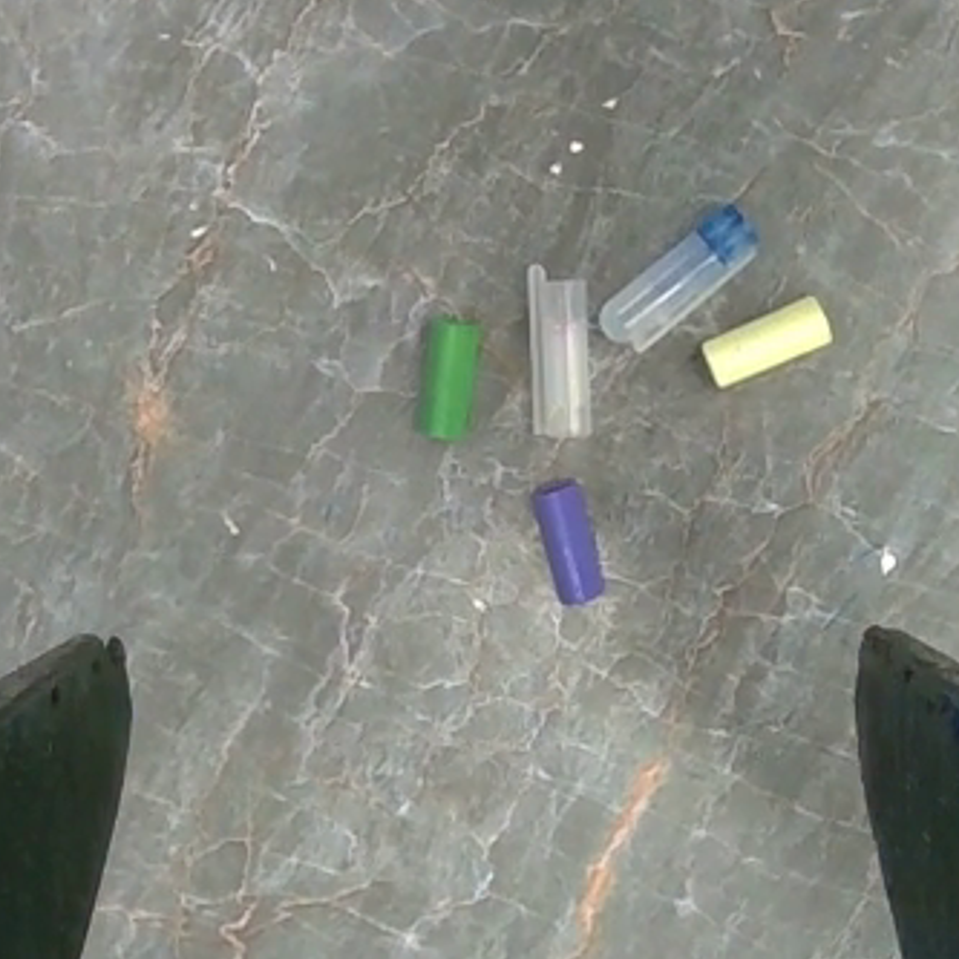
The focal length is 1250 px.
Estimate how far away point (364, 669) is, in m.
0.343
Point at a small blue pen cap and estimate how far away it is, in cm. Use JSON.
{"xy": [571, 557], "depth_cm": 32.1}
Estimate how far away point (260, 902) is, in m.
0.358
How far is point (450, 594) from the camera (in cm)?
33.7
